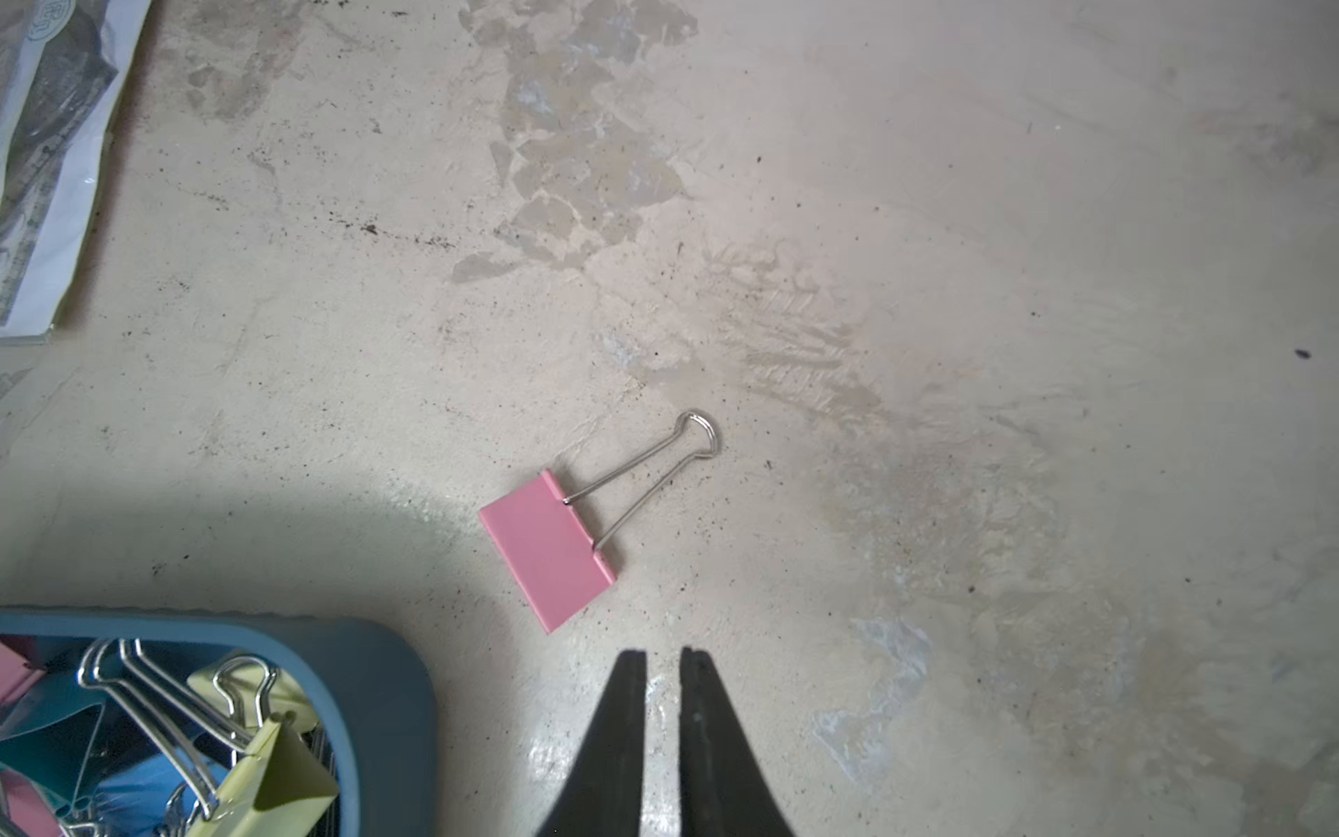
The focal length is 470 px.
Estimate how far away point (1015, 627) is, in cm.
18.1
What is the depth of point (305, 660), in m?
0.137
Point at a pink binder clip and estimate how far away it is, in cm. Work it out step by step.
Location: (546, 545)
Edge pixels: (512, 573), (719, 448)
Apparent span = √((719 − 512)² + (573 − 448)²) = 242 px
Real span ≈ 9.4 cm
Distance from the camera = focal length × real span / apparent span = 470 × 9.4 / 242 = 18.3 cm
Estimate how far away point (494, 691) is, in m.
0.189
